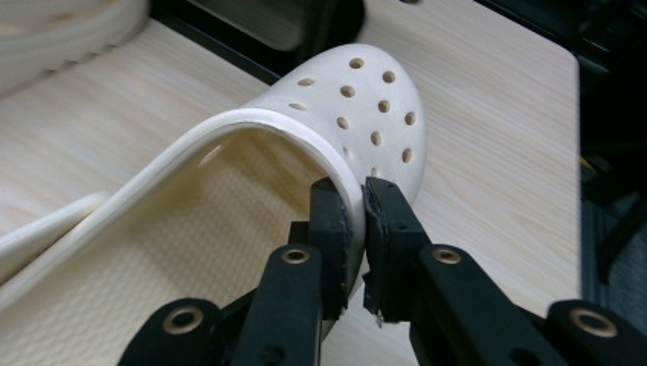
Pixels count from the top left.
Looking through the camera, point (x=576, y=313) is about 56 mm away.
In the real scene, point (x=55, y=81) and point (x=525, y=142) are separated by 399 mm, point to point.
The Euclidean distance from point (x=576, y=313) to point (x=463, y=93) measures 325 mm.
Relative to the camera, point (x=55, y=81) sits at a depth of 231 mm.
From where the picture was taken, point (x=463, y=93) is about 343 mm away.
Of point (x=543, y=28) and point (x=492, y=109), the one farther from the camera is point (x=543, y=28).
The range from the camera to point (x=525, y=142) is 324 mm.
